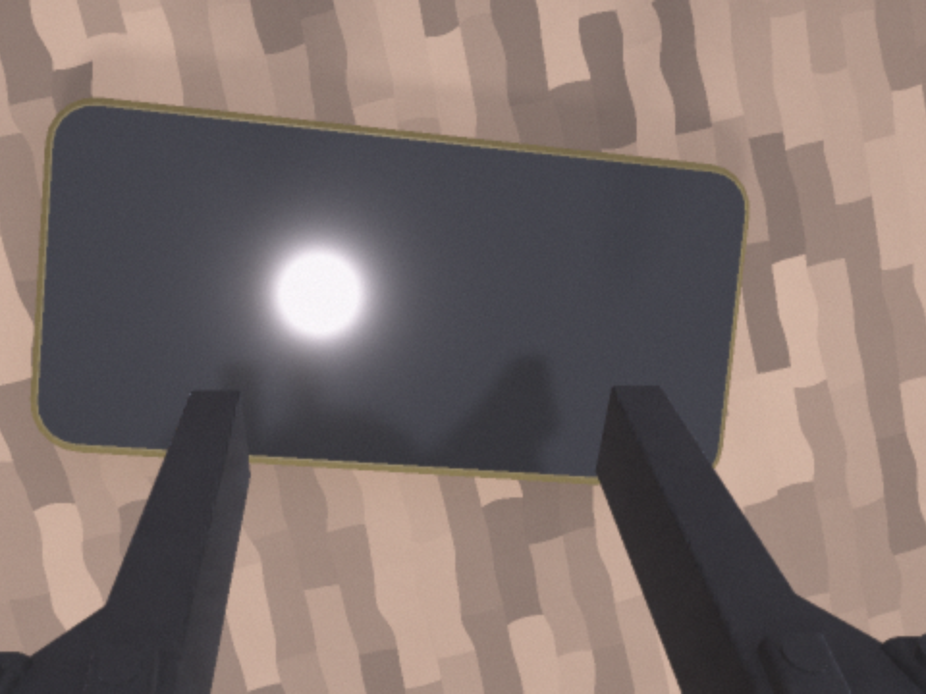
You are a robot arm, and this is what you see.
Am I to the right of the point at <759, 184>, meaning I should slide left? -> Nope
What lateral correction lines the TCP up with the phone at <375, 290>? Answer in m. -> Left by 0.008 meters
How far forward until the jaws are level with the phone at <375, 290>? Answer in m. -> 0.032 meters
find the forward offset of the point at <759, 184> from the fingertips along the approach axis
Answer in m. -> 0.057 meters
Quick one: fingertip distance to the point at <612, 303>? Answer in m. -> 0.054 meters
